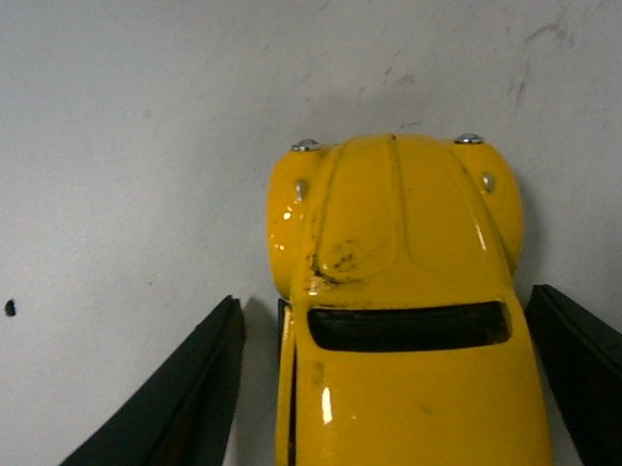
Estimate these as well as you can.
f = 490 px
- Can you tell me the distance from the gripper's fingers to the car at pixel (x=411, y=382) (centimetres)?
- about 2.8 centimetres
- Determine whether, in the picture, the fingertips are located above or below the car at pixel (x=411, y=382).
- above
